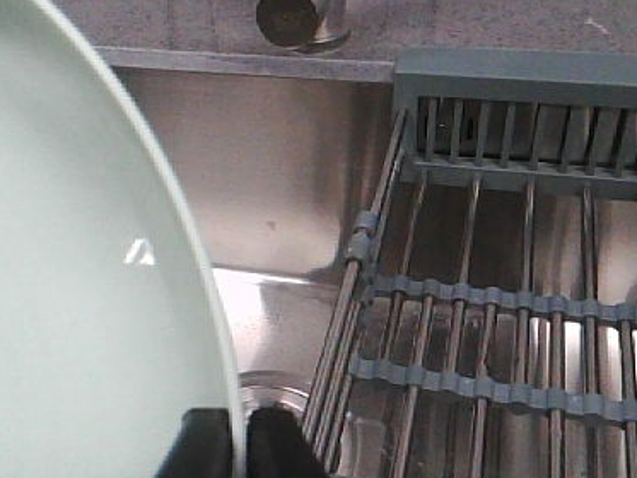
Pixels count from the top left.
pixel [613, 21] or pixel [526, 335] in front ... pixel [526, 335]
Euclidean distance pixel [584, 262] to pixel [613, 21] ... 7.3 inches
pixel [93, 130] camera distance ... 5.6 inches
est. distance pixel [605, 258] to pixel [398, 72] ... 7.5 inches
camera depth of pixel [584, 262] ... 21.0 inches
